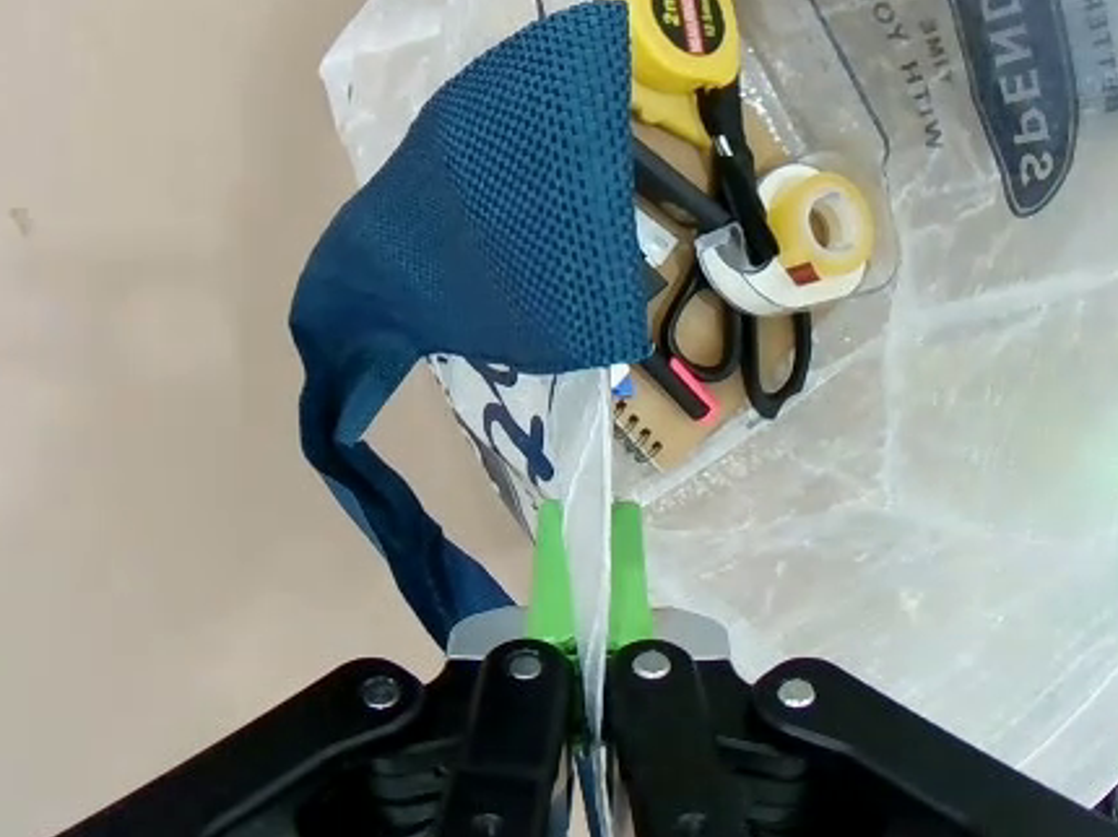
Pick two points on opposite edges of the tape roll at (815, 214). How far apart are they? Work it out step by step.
Physical size ≈ 3.3 cm
Edges: (808, 178), (837, 276)
Size in pixels = √((837 − 808)² + (276 − 178)²) = 102 px
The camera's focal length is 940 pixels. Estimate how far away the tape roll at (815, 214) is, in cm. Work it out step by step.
Depth = focal length × physical size ÷ size in pixels = 940 × 3.3 ÷ 102 = 30.4 cm
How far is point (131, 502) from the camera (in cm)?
35.3
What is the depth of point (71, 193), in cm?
34.1
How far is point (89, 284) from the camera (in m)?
0.345
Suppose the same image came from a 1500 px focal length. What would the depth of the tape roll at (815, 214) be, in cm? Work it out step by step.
Depth = focal length × physical size ÷ size in pixels = 1500 × 3.3 ÷ 102 = 48.5 cm
